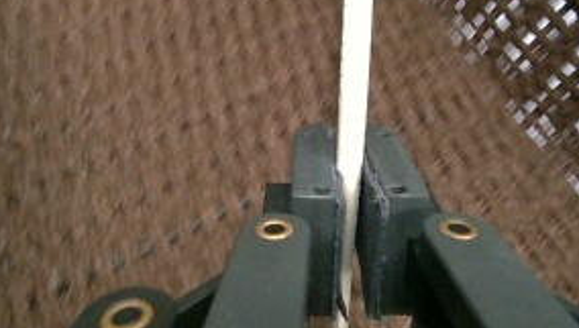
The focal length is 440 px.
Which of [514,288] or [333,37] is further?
[333,37]

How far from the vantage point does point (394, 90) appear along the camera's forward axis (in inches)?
8.98

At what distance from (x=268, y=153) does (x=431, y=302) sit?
14.7cm

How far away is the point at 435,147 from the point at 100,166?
0.160 meters

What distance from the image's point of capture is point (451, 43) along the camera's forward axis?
0.788 ft

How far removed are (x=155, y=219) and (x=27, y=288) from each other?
5.7 centimetres

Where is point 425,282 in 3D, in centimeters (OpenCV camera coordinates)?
(2.2, 1.9, 7.3)

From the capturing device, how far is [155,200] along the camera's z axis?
20.2 centimetres

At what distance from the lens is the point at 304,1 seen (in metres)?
0.247

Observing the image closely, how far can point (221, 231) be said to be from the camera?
19.8 centimetres

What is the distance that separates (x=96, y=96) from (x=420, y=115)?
0.164 meters

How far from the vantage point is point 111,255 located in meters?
0.192

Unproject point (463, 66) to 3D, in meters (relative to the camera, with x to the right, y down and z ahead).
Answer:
(0.094, -0.053, 0.235)

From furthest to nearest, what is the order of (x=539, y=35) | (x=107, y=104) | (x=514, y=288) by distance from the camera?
1. (x=107, y=104)
2. (x=539, y=35)
3. (x=514, y=288)

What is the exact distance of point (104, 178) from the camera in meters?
0.205

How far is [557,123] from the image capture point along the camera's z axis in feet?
0.678

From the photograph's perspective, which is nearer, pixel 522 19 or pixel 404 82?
pixel 522 19

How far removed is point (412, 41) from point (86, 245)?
192mm

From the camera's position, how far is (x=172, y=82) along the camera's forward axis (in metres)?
0.225

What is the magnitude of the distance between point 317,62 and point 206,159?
0.078 metres

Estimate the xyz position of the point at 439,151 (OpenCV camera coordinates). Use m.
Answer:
(0.074, -0.006, 0.216)

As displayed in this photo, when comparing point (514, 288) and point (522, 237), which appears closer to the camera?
point (514, 288)

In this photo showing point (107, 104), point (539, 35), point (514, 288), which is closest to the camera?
point (514, 288)
